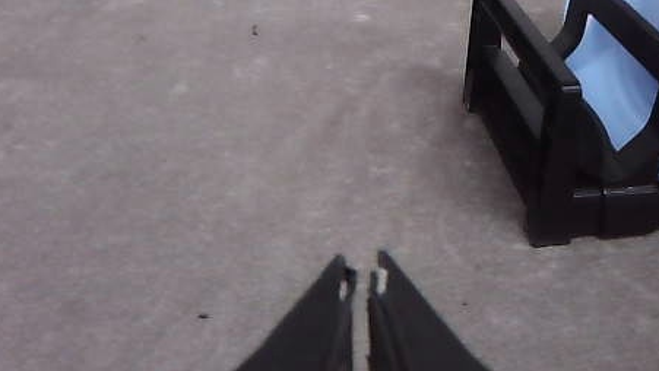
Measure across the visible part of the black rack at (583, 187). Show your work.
Physical size ~ 10.4 cm
Edge pixels: (623, 1), (647, 233)
Size in the image = sqrt((647 - 623)**2 + (233 - 1)**2) = 233 px
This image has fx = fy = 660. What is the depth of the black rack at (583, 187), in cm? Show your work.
Depth = focal length * physical size / size in the image = 660 * 10.4 / 233 = 29.5 cm
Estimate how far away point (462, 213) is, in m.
0.306
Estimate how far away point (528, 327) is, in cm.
25.1
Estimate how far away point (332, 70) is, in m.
0.421
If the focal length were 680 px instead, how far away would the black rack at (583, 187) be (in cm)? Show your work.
Depth = focal length * physical size / size in the image = 680 * 10.4 / 233 = 30.4 cm
